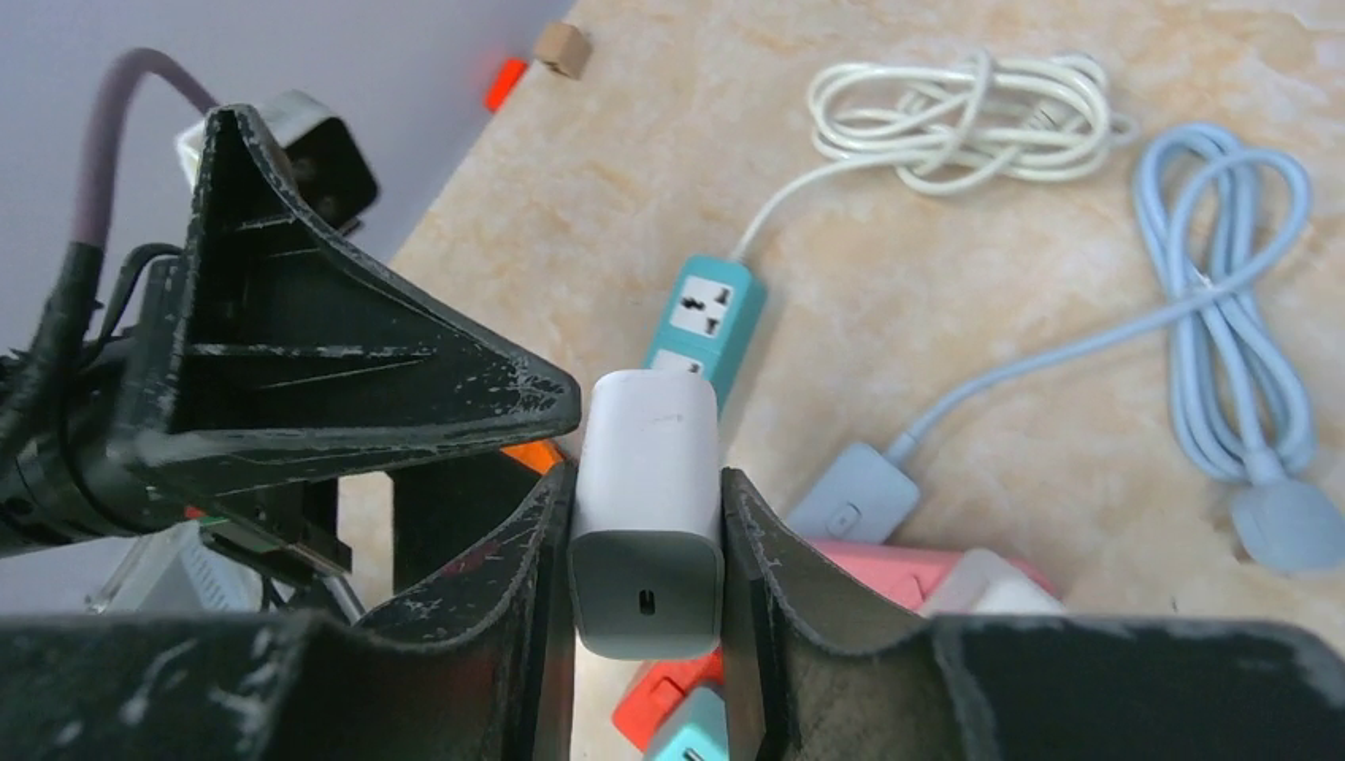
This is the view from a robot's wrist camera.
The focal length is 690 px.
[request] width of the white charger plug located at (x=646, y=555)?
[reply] 0.025 metres
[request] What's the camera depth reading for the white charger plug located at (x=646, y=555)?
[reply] 0.113 metres
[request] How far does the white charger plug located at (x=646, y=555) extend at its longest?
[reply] 0.055 metres
